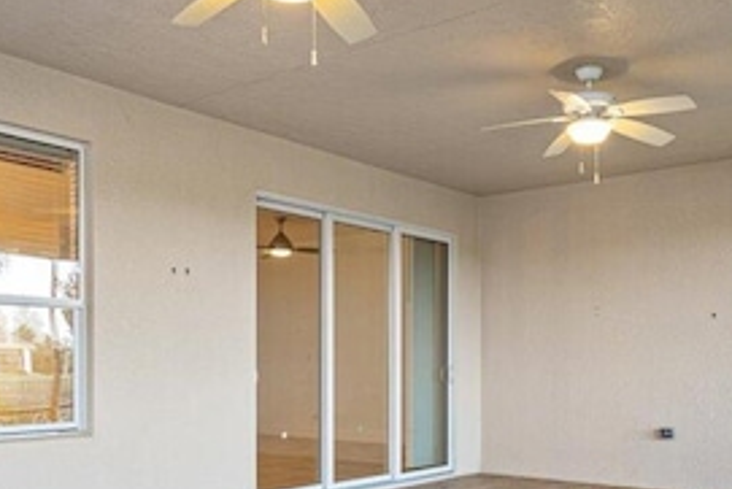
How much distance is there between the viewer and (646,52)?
4.55m

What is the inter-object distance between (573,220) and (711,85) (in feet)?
9.19

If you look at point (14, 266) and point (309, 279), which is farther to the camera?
point (309, 279)

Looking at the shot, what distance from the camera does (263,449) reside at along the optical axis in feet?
20.7

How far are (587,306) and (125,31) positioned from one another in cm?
476

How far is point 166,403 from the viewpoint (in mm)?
5457

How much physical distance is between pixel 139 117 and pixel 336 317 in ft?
7.42

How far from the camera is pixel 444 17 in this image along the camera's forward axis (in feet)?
13.7

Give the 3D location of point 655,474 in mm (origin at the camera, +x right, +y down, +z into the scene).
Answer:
(2549, 2013, 6850)

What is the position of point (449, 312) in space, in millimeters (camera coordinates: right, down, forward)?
(845, 688, 8080)

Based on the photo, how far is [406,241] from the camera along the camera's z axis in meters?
7.72

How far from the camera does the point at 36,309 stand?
504 centimetres

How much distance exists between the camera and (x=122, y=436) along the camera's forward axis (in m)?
5.20

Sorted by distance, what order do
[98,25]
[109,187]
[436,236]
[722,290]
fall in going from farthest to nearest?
[436,236] > [722,290] > [109,187] > [98,25]

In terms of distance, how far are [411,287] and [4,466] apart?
13.3ft

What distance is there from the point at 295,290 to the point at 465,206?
2376mm

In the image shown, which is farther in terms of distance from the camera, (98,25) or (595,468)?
(595,468)

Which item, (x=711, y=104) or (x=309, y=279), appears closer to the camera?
(x=711, y=104)

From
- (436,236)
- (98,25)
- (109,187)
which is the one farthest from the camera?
(436,236)

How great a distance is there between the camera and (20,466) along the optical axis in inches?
185

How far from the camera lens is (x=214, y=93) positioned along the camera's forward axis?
17.9 ft

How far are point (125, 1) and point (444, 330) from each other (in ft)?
15.6

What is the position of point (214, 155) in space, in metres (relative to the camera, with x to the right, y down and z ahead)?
(-1.04, -0.59, 6.01)
